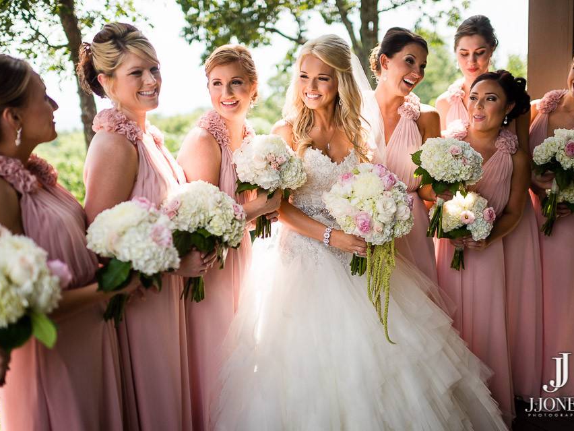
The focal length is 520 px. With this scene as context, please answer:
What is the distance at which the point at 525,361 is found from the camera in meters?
4.67

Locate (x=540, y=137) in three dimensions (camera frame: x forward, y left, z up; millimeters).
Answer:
(4766, -2296, 702)

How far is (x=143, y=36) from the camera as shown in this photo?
304 centimetres

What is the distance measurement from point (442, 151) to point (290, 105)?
1161 mm

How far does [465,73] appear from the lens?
4.80 metres

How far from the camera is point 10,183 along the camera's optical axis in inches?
92.4

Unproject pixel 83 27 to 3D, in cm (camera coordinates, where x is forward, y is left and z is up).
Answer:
(499, 197, 182)

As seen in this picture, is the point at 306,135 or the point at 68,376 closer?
the point at 68,376

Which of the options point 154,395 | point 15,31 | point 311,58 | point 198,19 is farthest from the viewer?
point 198,19

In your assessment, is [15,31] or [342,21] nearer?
[15,31]

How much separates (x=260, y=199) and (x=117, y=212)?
1.13 metres

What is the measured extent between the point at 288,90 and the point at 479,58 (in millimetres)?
1939

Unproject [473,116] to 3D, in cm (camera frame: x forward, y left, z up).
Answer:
(425, -151, 80)

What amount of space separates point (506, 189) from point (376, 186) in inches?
64.5

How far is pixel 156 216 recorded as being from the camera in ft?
8.30

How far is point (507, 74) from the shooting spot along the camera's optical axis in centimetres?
419

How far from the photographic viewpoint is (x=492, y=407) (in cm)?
359

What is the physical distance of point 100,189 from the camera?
9.23 feet

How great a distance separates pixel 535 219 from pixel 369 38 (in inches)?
137

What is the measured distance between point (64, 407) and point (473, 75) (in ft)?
13.8

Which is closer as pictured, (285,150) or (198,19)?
(285,150)

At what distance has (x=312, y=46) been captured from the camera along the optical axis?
3.63 metres

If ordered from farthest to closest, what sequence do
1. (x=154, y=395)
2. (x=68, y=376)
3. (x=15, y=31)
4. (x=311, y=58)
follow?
(x=15, y=31)
(x=311, y=58)
(x=154, y=395)
(x=68, y=376)
